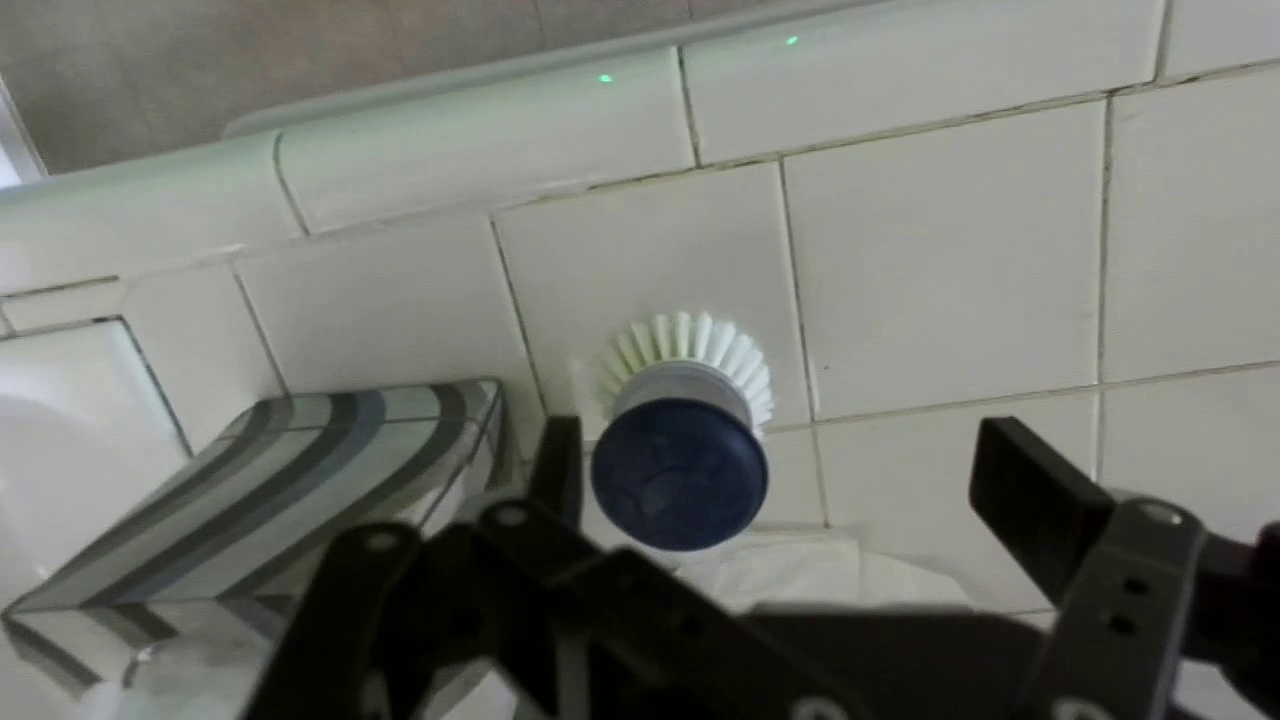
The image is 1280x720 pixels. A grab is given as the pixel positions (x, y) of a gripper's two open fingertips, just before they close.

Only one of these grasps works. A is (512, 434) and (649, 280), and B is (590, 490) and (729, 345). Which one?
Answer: B

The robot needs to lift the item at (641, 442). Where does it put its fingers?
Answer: [[572, 432], [794, 446]]

